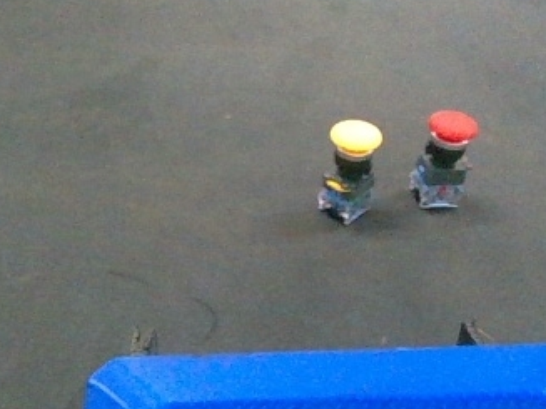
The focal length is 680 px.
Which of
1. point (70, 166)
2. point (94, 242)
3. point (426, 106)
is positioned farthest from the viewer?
point (426, 106)

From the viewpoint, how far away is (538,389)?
0.068 metres

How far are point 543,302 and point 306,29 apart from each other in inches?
20.72

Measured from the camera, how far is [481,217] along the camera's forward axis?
0.580 m

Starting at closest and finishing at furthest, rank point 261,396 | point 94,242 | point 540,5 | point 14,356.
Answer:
1. point 261,396
2. point 14,356
3. point 94,242
4. point 540,5

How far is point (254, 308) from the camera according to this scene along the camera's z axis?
47.9cm

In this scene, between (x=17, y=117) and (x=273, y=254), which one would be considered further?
(x=17, y=117)

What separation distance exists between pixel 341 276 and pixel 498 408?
446mm

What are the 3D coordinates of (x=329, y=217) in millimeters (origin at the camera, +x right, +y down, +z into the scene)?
(47, 11, 566)

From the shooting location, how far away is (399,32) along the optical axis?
910 millimetres

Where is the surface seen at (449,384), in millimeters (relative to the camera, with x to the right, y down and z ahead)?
(18, 18, 68)

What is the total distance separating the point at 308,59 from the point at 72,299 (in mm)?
464

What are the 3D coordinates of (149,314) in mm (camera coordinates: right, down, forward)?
(-86, 77, 468)

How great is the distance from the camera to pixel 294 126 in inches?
27.12

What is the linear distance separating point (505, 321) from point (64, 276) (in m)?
0.319

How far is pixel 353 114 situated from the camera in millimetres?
713

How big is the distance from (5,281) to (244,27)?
0.521 meters

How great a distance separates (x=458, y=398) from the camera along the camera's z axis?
6.7 centimetres

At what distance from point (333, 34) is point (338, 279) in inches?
18.73

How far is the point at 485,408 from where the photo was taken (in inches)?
2.62

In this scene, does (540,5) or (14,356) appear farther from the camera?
(540,5)

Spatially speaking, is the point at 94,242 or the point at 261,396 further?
the point at 94,242

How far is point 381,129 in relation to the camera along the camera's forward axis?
691mm
